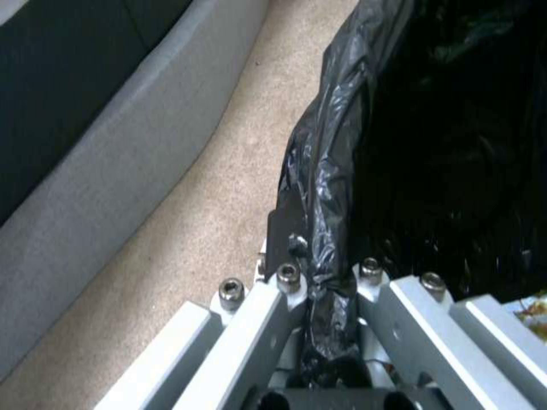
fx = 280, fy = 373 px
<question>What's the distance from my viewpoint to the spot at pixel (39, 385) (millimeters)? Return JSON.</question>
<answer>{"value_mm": 452}</answer>
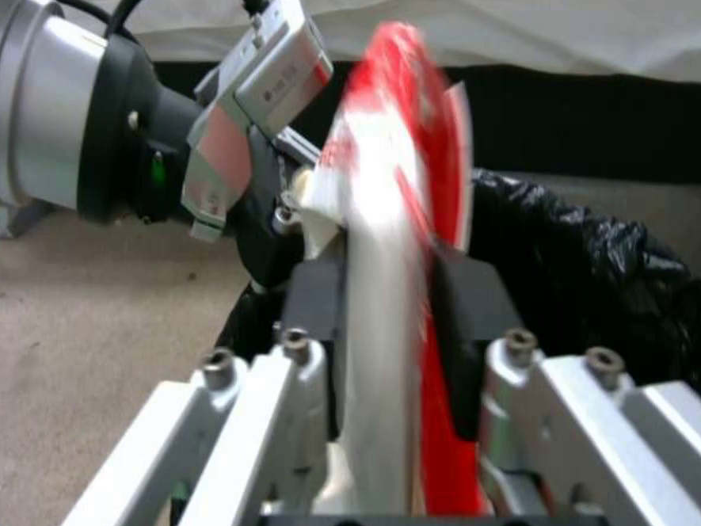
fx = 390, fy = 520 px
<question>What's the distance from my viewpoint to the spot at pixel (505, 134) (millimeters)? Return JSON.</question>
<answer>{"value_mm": 619}</answer>
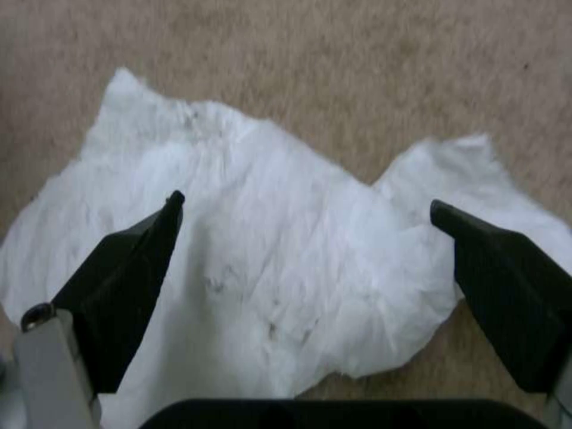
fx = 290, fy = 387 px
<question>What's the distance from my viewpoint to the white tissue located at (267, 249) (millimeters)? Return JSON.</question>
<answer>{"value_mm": 127}</answer>
